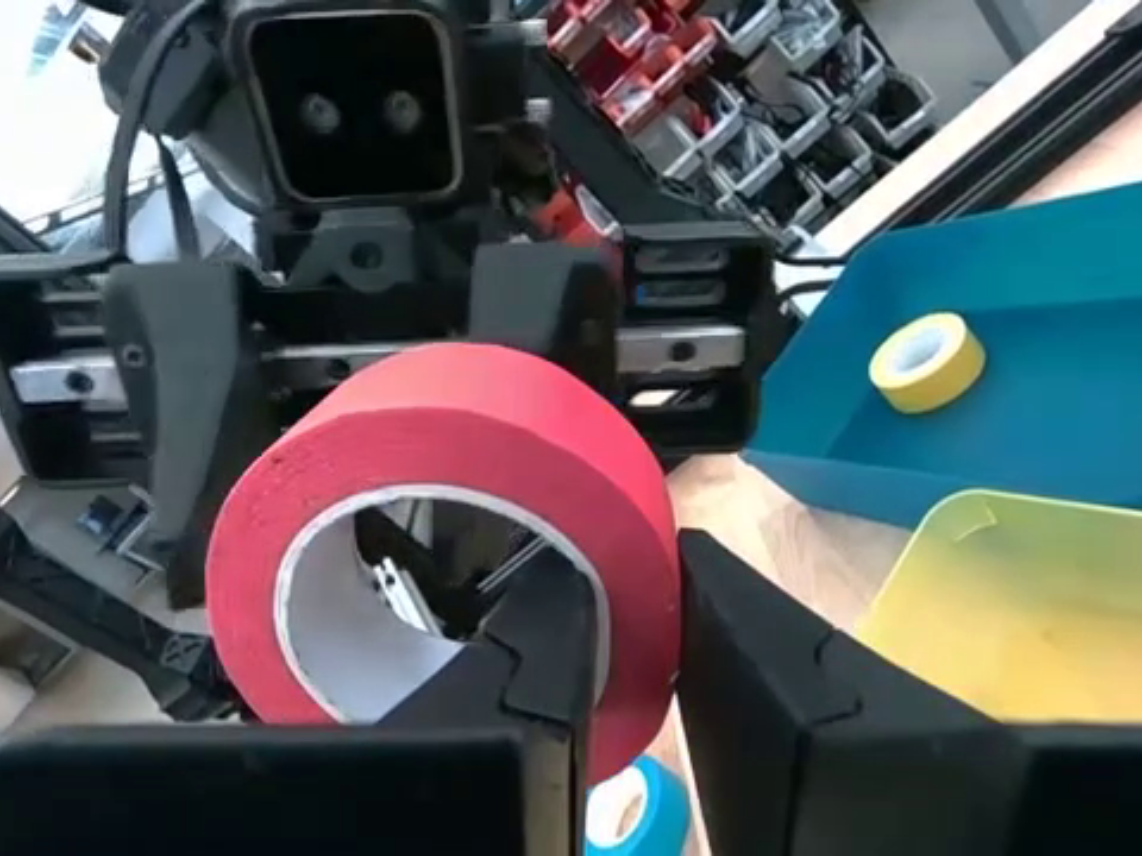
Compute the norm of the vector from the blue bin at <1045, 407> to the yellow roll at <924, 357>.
7.1 centimeters
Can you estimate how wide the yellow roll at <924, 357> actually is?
6.0 centimeters
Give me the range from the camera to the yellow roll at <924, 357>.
45.3 centimeters
